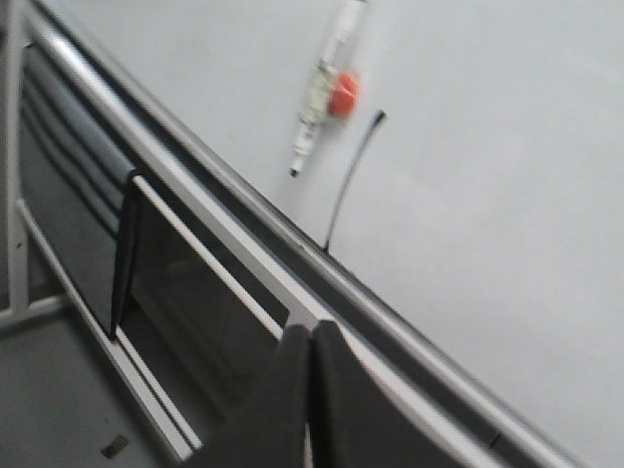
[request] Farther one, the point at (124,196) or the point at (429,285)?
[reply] The point at (124,196).
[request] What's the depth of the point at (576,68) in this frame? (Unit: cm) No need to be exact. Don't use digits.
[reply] Twenty-three centimetres.
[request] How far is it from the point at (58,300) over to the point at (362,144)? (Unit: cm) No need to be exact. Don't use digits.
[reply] One hundred fourteen centimetres.
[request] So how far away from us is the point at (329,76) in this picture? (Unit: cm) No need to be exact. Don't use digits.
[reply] Thirty-three centimetres.
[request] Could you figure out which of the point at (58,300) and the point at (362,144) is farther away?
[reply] The point at (58,300).
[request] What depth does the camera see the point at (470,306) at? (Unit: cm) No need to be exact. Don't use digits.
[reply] Thirty centimetres.
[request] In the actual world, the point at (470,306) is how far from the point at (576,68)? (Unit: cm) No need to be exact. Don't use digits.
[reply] Fourteen centimetres.
